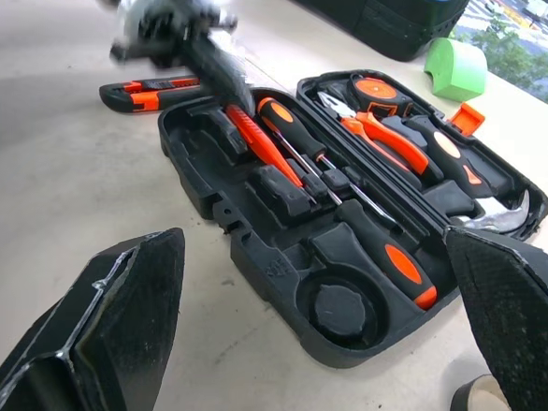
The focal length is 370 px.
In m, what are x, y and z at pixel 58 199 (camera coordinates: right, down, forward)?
(-0.149, -0.004, 0.254)

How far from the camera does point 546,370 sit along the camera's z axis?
64mm

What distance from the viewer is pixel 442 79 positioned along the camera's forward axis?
0.473m

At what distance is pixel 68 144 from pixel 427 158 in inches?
11.91

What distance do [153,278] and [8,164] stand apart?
0.253m

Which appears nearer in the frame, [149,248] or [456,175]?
[149,248]

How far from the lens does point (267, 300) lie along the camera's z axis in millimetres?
231

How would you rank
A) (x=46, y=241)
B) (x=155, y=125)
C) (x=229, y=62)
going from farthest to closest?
(x=155, y=125), (x=229, y=62), (x=46, y=241)

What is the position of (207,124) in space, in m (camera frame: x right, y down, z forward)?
(-0.057, -0.068, 0.317)

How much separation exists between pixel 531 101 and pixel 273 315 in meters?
0.538

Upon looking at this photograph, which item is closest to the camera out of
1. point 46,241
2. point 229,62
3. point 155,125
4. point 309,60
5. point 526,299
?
point 526,299

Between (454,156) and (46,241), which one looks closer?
(46,241)

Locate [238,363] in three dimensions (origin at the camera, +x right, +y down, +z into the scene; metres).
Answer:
(-0.020, 0.089, 0.209)

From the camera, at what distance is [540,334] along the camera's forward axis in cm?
6.5

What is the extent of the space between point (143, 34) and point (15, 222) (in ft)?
0.485

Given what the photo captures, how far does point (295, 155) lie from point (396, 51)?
31.4 centimetres

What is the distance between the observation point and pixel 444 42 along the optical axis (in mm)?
497

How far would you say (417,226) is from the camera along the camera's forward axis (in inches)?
11.12

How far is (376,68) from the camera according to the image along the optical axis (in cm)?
50.2

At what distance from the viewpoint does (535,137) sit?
47.4cm

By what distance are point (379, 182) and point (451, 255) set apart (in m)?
0.210

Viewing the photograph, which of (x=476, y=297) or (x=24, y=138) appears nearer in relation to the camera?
(x=476, y=297)

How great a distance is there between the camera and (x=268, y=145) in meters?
0.302
